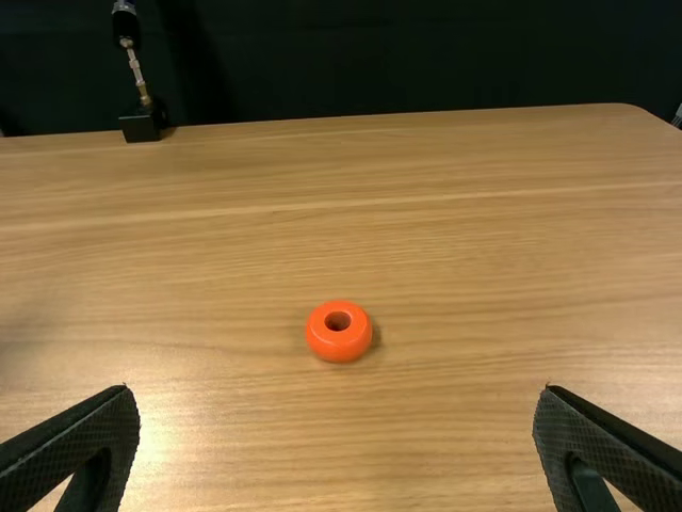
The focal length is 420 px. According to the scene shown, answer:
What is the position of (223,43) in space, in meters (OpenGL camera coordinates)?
(-0.174, 0.337, -0.645)

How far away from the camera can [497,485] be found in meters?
0.206

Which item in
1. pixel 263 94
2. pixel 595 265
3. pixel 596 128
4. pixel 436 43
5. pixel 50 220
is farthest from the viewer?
pixel 263 94

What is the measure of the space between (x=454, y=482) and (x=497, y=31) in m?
0.653

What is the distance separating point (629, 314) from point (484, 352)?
115mm

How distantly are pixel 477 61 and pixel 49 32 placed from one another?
0.673 metres

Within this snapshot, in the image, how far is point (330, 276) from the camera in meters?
0.331

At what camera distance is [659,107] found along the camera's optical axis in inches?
27.38

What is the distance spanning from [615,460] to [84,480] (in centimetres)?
9.8

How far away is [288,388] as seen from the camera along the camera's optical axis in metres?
0.254

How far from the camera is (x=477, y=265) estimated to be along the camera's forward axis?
0.336 meters

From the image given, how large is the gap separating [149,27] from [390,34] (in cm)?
37.2

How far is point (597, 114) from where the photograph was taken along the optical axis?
56.9 cm

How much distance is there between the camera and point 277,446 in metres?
0.226

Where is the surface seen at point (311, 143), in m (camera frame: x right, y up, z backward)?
(-0.029, 0.146, -0.529)

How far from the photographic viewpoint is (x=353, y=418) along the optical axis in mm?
237

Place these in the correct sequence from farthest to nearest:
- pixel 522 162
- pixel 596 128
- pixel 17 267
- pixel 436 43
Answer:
pixel 436 43, pixel 596 128, pixel 522 162, pixel 17 267

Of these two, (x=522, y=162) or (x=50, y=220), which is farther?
(x=522, y=162)

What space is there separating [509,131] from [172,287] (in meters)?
0.454

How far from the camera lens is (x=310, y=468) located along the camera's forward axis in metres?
0.216

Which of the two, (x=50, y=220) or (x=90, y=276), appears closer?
(x=90, y=276)

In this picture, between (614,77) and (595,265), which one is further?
(614,77)

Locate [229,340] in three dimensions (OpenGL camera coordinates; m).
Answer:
(-0.072, -0.057, -0.285)
